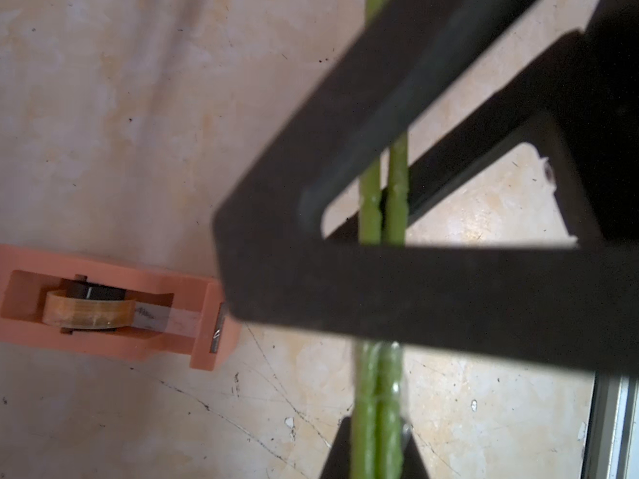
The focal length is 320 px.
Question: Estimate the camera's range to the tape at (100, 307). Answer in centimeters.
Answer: 18.2 cm

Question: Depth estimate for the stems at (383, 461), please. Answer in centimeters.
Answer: 5.4 cm

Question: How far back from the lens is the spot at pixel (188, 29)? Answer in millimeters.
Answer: 259 mm

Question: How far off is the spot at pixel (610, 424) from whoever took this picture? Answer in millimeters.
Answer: 236 mm

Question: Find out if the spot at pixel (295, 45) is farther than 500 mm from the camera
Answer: no

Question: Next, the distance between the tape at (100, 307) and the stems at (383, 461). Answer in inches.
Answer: 6.8 in

